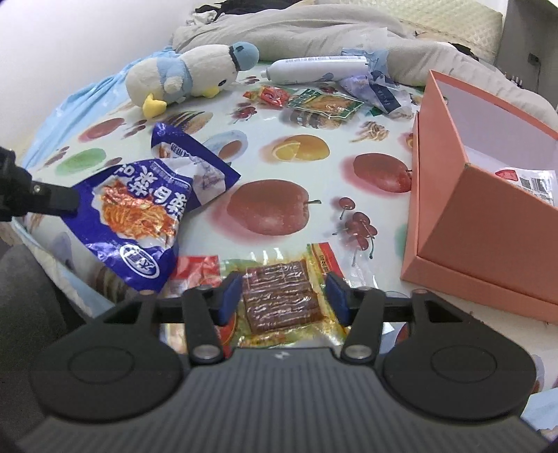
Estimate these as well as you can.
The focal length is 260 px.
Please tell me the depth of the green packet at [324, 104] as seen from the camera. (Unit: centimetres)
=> 42.3 centimetres
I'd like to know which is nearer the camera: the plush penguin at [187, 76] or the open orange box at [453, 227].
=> the open orange box
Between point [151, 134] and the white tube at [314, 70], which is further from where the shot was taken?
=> the white tube at [314, 70]
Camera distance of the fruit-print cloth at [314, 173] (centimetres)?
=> 30.3 centimetres
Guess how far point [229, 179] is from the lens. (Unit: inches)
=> 10.6 inches
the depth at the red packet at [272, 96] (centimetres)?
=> 43.9 centimetres
